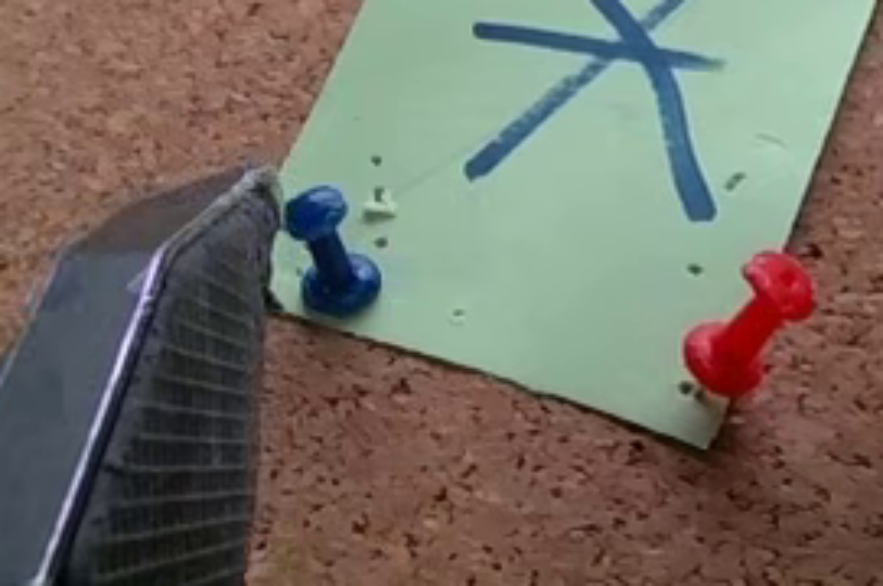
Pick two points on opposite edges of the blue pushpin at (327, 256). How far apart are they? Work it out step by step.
Actual span ≈ 1.3 cm
Edge pixels: (298, 192), (354, 314)
Apparent span = √((354 - 298)² + (314 - 192)²) = 134 px
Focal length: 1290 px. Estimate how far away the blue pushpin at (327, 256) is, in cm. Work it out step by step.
Depth = focal length × actual span / apparent span = 1290 × 1.3 / 134 = 12.5 cm
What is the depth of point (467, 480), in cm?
11.0
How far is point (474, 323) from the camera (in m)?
0.12
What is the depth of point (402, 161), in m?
0.13
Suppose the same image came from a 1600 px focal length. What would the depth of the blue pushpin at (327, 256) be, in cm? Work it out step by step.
Depth = focal length × actual span / apparent span = 1600 × 1.3 / 134 = 15.5 cm
